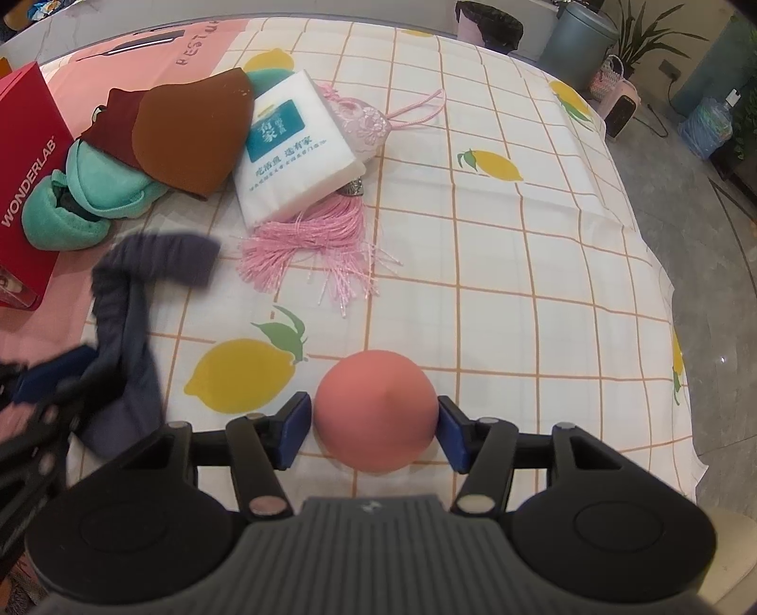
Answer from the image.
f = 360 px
> With only the camera's flash as light, would the pink egg-shaped sponge receive more flash light than the pink tasselled sachet seen at (308, 246)?
yes
> If the camera's view of one object were obstructed by the other after lining them up, which would be getting obstructed, the pink egg-shaped sponge or the pink tasselled sachet seen at (308, 246)?
the pink tasselled sachet
